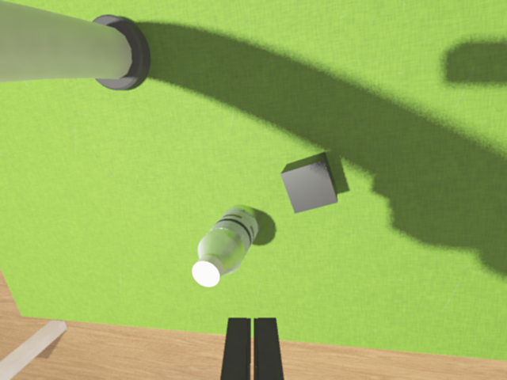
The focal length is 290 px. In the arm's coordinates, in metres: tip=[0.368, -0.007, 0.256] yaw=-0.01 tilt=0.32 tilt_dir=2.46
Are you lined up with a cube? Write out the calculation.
Cube: pixel (310, 183)
Going straight down, the gripper lands at: (301, 184)
Offset right in the picture ≈ 0.010 m
Offset up in the picture ≈ 0.002 m
Picture right, in the arm's axes = (cos(yaw), sin(yaw)) = (cos(-0.01), sin(-0.01)) = (1.000, -0.010)
Picture up, in the arm's axes = (-sin(yaw), cos(yaw)) = (0.010, 1.000)
Move = offset right · picture right + offset up · picture up = 0.010 · (1.000, -0.010) + 0.002 · (0.010, 1.000) = (0.010, 0.002) m
Target = tip + move = (0.368, -0.007) + (0.010, 0.002) = (0.378, -0.005) m
Length of the move = √(0.010² + 0.002²) = 0.010 m
Lined up (within 0.02 m)? 0.010 < 0.02, so yes
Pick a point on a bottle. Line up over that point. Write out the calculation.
Bottle: pixel (226, 245)
Going straight down, the gripper lands at: (301, 184)
Offset right in the picture ≈ -0.074 m
Offset up in the picture ≈ -0.062 m
Picture right, in the arm's axes = (cos(yaw), sin(yaw)) = (cos(-0.01), sin(-0.01)) = (1.000, -0.010)
Picture up, in the arm's axes = (-sin(yaw), cos(yaw)) = (0.010, 1.000)
Move = offset right · picture right + offset up · picture up = -0.074 · (1.000, -0.010) + (-0.062) · (0.010, 1.000) = (-0.075, -0.061) m
Target = tip + move = (0.368, -0.007) + (-0.075, -0.061) = (0.293, -0.068) m
Length of the move = √((-0.075)² + (-0.061)²) = 0.097 m
Lined up before the move (within 0.02 m)? 0.097 ≥ 0.02, so no
